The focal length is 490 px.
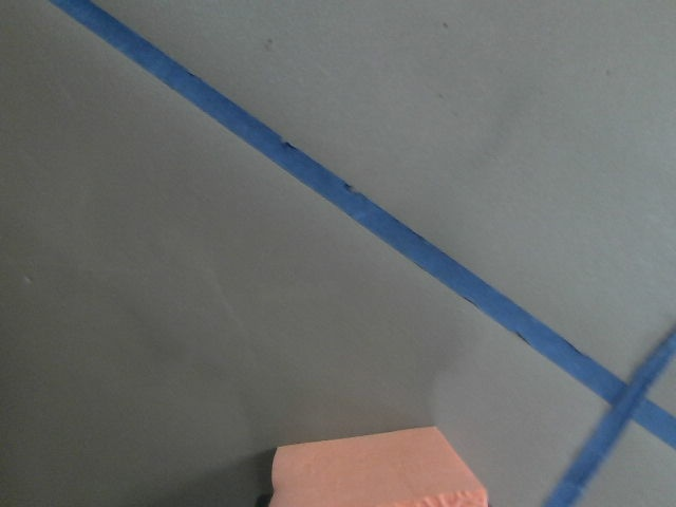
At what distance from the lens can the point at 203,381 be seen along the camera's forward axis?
18.3 cm

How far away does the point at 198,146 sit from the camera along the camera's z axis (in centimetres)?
19.1

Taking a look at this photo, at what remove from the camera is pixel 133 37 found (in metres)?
0.195

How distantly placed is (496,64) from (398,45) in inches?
1.57

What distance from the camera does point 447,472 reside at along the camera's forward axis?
0.150 m

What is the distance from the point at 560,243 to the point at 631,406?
6.7 centimetres

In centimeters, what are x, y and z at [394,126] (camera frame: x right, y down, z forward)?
(2.2, -5.1, 19.3)

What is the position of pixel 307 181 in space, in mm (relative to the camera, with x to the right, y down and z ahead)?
(-12, -29, 191)

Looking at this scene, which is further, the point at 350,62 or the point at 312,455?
the point at 350,62

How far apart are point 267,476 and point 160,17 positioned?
0.183m

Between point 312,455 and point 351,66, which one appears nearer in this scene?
point 312,455

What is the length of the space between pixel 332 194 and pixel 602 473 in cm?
14.6

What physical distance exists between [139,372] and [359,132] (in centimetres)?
12.3

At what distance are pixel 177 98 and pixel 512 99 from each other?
0.433 ft

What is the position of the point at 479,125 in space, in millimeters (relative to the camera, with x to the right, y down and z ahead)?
(55, -52, 194)

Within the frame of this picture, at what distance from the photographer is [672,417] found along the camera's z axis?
0.185 metres

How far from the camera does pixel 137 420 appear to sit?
18.1 cm

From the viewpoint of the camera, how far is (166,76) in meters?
0.194

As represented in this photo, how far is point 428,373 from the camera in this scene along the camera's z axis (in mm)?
185

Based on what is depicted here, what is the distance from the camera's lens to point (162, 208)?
0.189 metres
